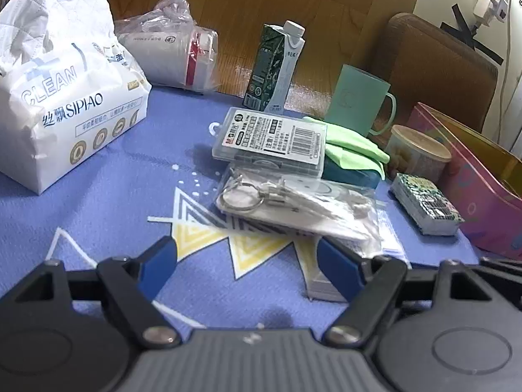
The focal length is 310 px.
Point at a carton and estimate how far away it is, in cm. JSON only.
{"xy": [278, 70], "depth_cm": 39.2}
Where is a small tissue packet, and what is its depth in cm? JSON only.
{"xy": [426, 204], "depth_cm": 26.5}
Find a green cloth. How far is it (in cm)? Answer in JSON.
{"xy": [357, 149], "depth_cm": 27.9}
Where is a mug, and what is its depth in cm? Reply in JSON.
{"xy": [359, 103], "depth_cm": 42.7}
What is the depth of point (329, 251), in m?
0.130
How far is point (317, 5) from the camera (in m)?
0.448
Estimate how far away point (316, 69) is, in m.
0.507
